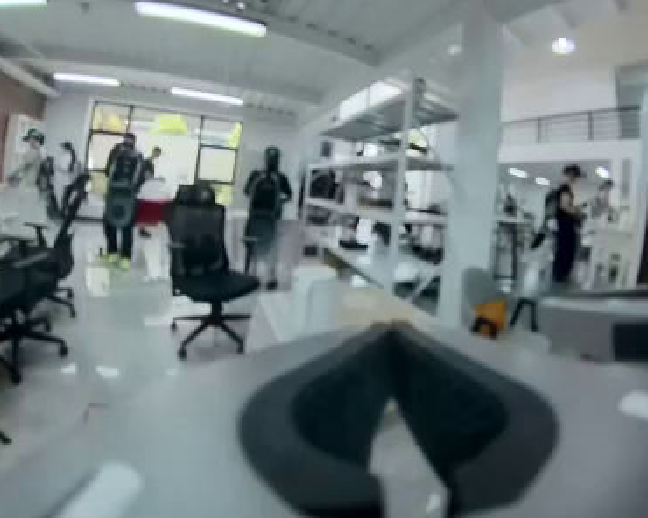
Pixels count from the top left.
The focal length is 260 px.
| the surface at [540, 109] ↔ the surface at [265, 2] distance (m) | 7.438 |
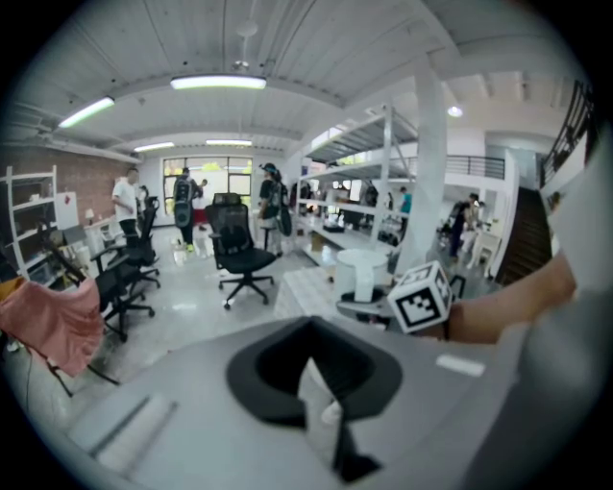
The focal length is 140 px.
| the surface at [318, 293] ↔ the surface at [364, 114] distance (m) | 3.819 |
